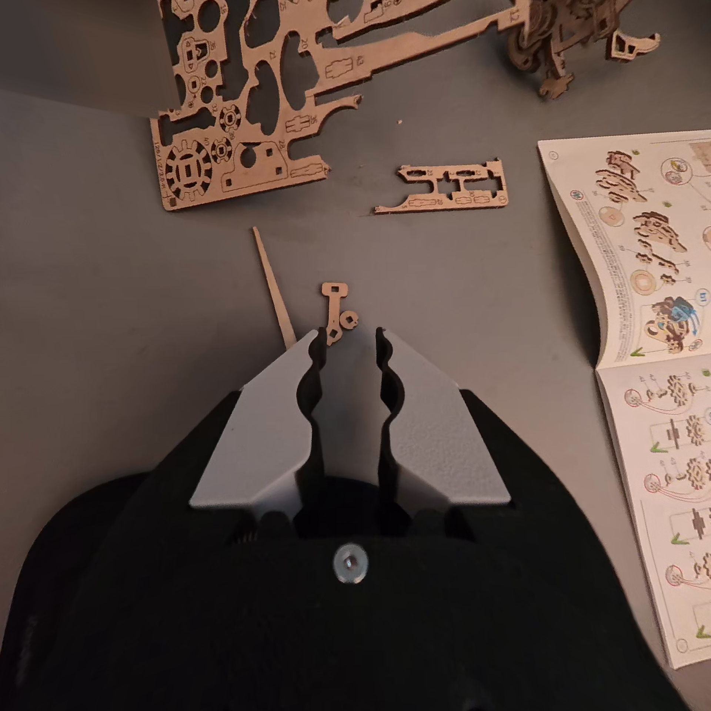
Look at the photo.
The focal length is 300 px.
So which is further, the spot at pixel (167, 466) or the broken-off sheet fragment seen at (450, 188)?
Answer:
broken-off sheet fragment seen at (450, 188)
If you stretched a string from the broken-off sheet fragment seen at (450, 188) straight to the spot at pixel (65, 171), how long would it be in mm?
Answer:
222
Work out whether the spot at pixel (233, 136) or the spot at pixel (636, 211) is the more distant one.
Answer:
spot at pixel (636, 211)
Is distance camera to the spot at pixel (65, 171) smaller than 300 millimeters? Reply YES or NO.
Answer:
YES
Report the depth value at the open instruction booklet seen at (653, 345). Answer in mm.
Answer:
169
